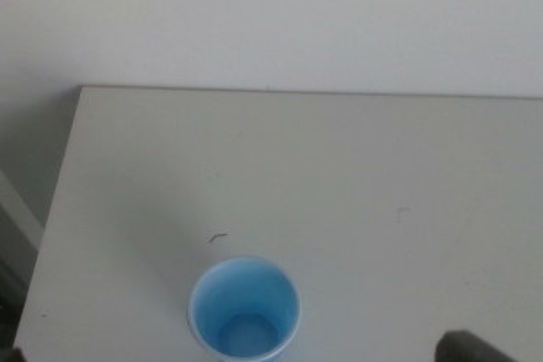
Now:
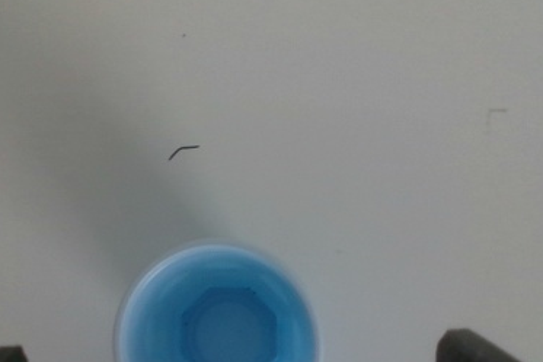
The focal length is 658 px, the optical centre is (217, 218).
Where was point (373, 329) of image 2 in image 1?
[339, 336]
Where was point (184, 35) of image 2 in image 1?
[216, 174]
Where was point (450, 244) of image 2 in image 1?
[383, 285]
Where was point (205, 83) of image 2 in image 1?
[230, 200]
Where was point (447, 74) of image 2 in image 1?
[374, 191]
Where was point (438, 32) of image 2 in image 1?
[367, 168]
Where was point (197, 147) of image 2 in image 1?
[226, 235]
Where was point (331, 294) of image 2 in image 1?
[311, 316]
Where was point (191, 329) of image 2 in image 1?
[225, 339]
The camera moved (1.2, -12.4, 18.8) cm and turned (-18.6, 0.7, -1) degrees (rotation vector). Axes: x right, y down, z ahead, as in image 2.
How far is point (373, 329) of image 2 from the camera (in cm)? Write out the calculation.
In image 1: (339, 336)
Lens distortion: small
With the camera's turn undone = (339, 336) rotated by (18.6, -0.7, 1) degrees = (330, 122)
Disparity in y = 122 − 329 = -207 px
Pixels from centre = 122 − 218 = -96 px
Depth = (focal length × move down − pixels from centre × move ahead) / disparity = (658 × (-12.4) − (-96) × 18.8) / (-207) = (-8159.2 − (-1804.8)) / (-207) = -6354.4 / (-207) = 30.7 cm
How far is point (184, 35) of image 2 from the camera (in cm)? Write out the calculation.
In image 1: (216, 174)
Lens distortion: small
With the camera's turn undone = (216, 174) rotated by (18.6, -0.7, 1) degrees = (210, -54)
Disparity in y = -54 − 35 = -89 px
Pixels from centre = -54 − 218 = -272 px
Depth = (focal length × move down − pixels from centre × move ahead) / disparity = (658 × (-12.4) − (-272) × 18.8) / (-89) = (-8159.2 − (-5113.6)) / (-89) = -3045.6 / (-89) = 34.2 cm
